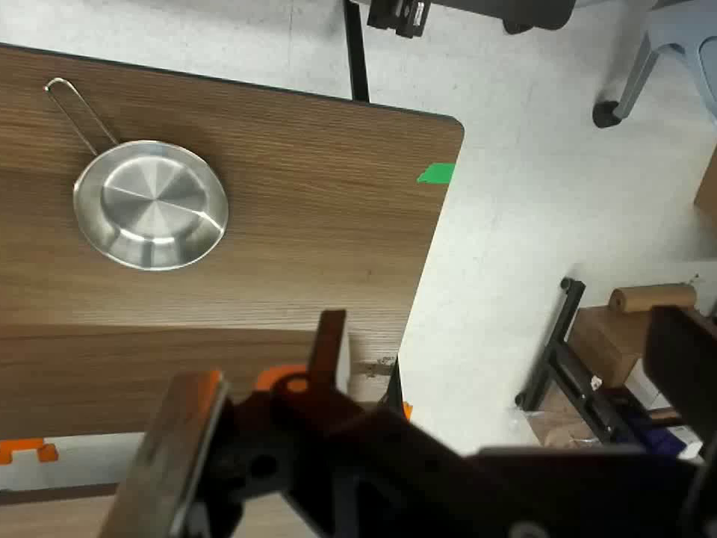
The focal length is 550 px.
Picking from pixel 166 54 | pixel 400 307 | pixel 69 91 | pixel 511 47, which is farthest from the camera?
pixel 511 47

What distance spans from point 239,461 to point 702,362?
0.108 meters

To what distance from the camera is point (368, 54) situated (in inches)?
46.13

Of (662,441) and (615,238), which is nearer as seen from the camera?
(662,441)

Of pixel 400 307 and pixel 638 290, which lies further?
pixel 638 290

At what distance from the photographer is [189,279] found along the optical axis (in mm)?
604

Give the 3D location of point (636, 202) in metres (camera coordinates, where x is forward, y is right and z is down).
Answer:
(1.512, 0.795, -0.189)

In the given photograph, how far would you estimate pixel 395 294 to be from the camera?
675mm

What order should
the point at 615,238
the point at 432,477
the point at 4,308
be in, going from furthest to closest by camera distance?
the point at 615,238
the point at 4,308
the point at 432,477

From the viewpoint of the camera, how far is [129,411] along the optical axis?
666mm

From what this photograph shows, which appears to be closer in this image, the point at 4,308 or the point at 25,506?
the point at 25,506

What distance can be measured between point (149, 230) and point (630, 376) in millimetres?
1364

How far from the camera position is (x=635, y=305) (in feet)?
5.308

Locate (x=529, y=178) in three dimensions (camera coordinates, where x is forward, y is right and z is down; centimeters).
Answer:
(139.5, 44.6, -23.4)

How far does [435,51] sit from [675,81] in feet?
2.131

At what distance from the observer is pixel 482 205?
1.400 meters

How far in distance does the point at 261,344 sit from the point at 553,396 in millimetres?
1304

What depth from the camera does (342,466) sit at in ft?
0.305

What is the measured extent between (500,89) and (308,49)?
0.447 m

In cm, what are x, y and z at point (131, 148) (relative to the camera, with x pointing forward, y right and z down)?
(52.2, -20.8, -11.1)

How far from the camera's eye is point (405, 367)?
1.638 m

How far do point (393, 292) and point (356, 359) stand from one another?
107 millimetres

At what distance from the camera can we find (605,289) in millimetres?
1658
